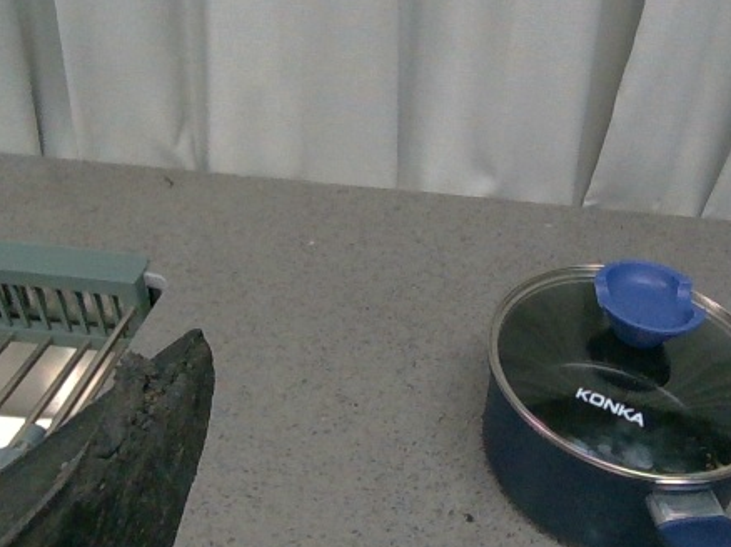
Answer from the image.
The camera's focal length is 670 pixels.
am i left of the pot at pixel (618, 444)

Yep

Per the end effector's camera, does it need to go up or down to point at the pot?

down

